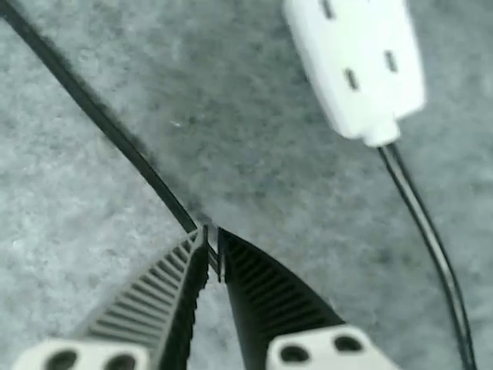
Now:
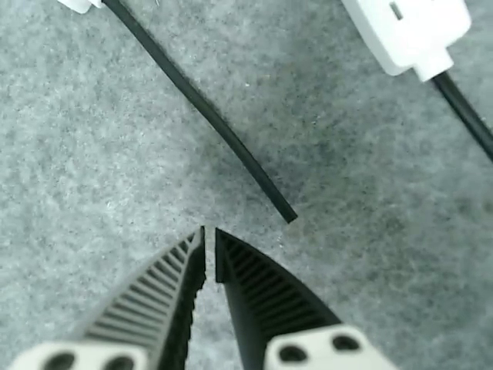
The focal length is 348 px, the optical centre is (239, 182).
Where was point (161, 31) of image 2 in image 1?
[63, 47]
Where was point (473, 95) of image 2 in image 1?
[412, 156]
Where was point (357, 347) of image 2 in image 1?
on the gripper
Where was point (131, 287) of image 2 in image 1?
on the gripper
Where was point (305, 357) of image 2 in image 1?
on the gripper
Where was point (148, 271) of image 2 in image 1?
on the gripper
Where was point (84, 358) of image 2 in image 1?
on the gripper
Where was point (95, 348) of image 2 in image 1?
on the gripper
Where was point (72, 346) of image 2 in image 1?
on the gripper
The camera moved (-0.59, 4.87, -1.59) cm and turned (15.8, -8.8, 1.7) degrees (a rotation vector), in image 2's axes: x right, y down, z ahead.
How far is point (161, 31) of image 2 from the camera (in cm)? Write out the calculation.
In image 1: (63, 47)
Lens distortion: small
With the camera's turn undone = (63, 47) rotated by (-15.8, 8.8, -1.7) degrees = (132, 158)
Shift in y = 158 − 31 = 127 px
Pixels from centre = 158 − 182 = -24 px
Depth = (focal length × move down − pixels from centre × move ahead) / shift = (348 × 4.87 − (-24) × (-1.59)) / 127 = (1694.76 − 38.16) / 127 = 1656.6 / 127 = 13.0 cm
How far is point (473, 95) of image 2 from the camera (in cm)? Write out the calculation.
In image 1: (412, 156)
Lens distortion: small
With the camera's turn undone = (412, 156) rotated by (-15.8, 8.8, -1.7) degrees = (489, 249)
Shift in y = 249 − 95 = 154 px
Pixels from centre = 249 − 182 = 67 px
Depth = (focal length × move down − pixels from centre × move ahead) / shift = (348 × 4.87 − 67 × (-1.59)) / 154 = (1694.76 − (-106.53)) / 154 = 1801.29 / 154 = 11.7 cm
